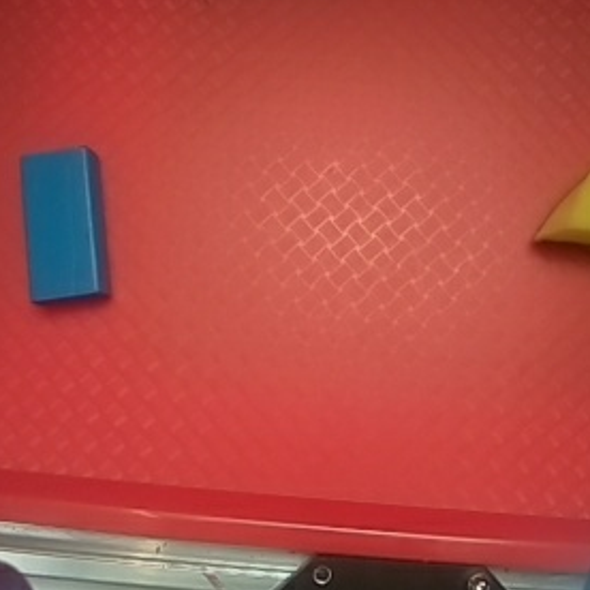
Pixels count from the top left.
Operator: will need to grip the block, how wide is it
A) 3.1 cm
B) 6.1 cm
C) 12.0 cm
Robot: A) 3.1 cm
Operator: From end to end, how long is the block?
A) 6.3 cm
B) 9.2 cm
Robot: A) 6.3 cm
Operator: Quick one: depth of the block?
A) 63.8 cm
B) 42.5 cm
C) 28.3 cm
Robot: C) 28.3 cm
